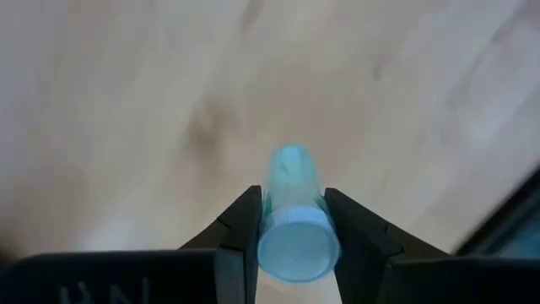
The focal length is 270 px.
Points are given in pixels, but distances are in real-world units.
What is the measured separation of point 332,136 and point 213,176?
0.092 meters

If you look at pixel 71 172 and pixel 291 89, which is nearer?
pixel 291 89

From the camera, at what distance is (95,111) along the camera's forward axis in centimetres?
19.0

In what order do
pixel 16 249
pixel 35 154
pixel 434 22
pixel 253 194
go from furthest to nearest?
1. pixel 16 249
2. pixel 35 154
3. pixel 434 22
4. pixel 253 194

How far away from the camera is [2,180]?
0.685ft

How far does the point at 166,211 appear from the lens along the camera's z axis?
215 mm

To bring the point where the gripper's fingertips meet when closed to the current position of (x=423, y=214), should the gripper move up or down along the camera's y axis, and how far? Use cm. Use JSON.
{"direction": "down", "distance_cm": 2.7}

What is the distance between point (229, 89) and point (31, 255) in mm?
226

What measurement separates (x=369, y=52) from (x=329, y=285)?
190 millimetres

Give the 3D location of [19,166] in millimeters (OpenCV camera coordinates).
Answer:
(-192, 9, 205)

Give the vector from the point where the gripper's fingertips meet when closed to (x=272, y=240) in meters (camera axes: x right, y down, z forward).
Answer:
(-0.010, 0.006, -0.031)

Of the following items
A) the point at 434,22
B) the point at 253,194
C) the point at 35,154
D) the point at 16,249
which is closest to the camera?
the point at 253,194

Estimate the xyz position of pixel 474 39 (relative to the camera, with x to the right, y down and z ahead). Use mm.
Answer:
(127, -73, 170)

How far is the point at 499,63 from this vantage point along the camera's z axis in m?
0.174

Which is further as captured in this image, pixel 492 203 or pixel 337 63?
pixel 492 203

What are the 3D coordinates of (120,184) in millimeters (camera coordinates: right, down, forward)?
(-117, 23, 208)

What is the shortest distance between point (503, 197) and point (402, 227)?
0.078 meters

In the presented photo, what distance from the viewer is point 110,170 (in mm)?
204

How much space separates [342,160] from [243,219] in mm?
137

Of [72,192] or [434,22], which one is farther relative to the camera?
[72,192]

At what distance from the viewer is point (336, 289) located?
239 millimetres

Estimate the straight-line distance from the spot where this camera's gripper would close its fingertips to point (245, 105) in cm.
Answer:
9.7

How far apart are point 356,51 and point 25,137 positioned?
0.240 metres

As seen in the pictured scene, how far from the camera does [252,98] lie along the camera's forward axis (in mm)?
184

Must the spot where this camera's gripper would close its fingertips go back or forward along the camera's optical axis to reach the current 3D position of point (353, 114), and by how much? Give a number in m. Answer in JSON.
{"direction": "forward", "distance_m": 0.077}

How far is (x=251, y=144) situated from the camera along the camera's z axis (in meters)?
0.195

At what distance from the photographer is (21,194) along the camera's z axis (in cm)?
21.3
